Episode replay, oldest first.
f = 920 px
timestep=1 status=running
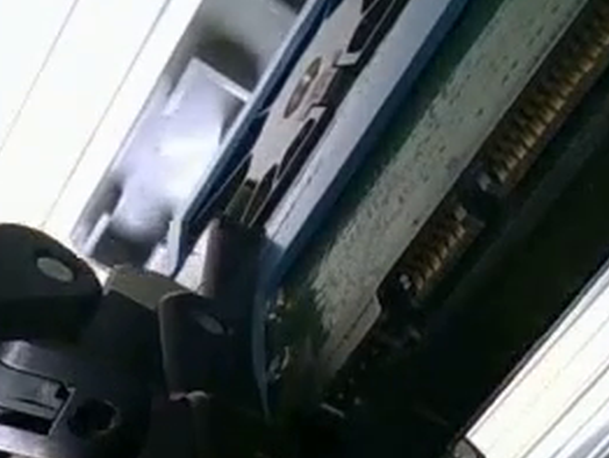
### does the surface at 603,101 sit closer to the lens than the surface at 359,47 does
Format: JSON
{"answer": true}

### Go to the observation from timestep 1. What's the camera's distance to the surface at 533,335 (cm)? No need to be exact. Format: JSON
{"answer_cm": 11}

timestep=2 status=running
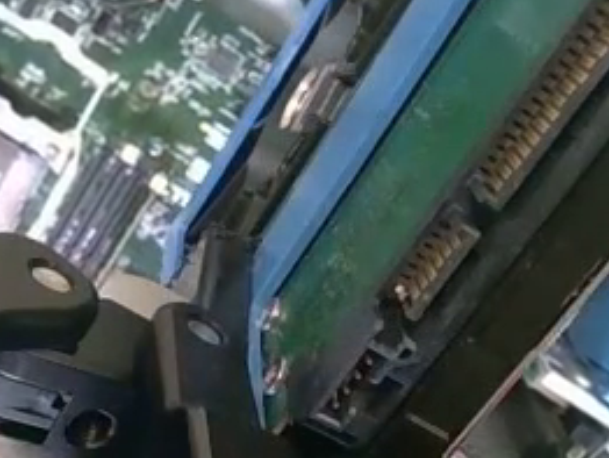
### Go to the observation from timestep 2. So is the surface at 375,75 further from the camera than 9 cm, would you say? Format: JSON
{"answer": true}

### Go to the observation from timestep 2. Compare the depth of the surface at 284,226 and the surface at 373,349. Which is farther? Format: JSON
{"answer": "surface at 284,226"}

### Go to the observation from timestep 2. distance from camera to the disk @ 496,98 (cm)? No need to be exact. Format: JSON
{"answer_cm": 11}

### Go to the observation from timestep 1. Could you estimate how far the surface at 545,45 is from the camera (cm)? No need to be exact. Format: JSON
{"answer_cm": 11}

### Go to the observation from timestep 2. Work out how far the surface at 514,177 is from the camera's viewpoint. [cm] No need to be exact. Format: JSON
{"answer_cm": 11}

